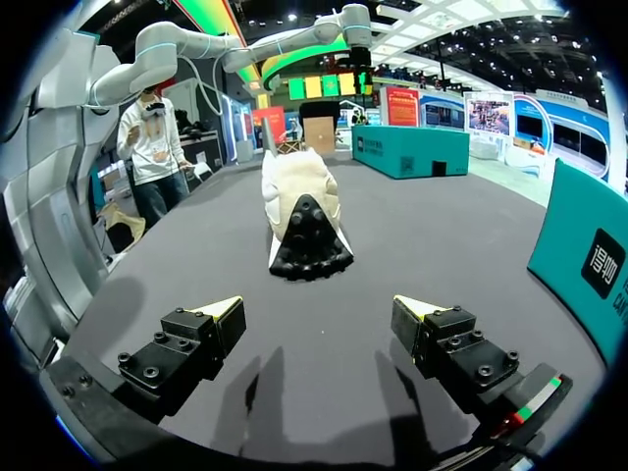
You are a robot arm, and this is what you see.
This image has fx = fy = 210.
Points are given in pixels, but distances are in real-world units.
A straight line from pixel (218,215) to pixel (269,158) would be 226 mm long.
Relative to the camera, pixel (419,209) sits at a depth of 337 mm.
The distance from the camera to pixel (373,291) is 186 mm.
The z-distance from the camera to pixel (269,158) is 236 mm.
